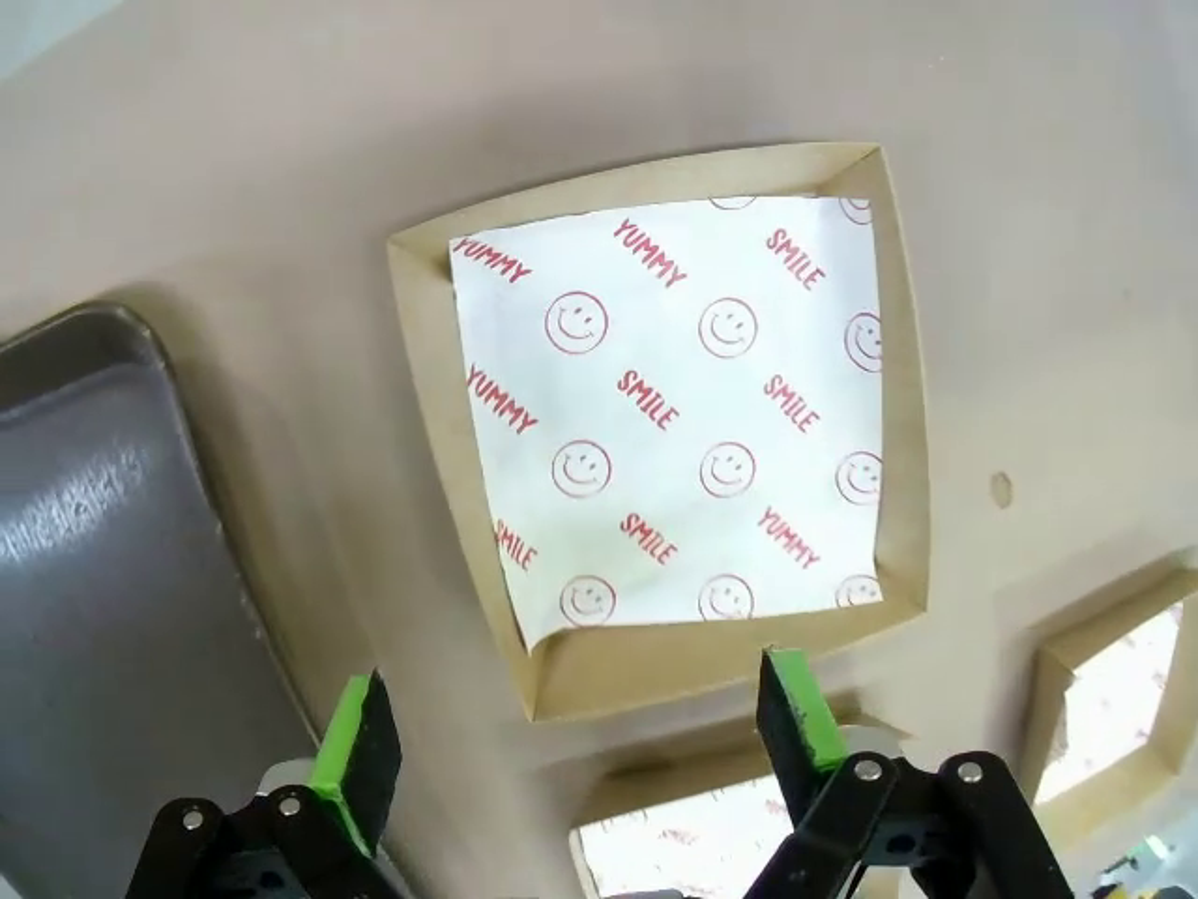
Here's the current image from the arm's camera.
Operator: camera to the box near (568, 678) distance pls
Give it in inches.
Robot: Looks like 8.1 in.
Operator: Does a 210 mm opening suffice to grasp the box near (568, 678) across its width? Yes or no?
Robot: yes
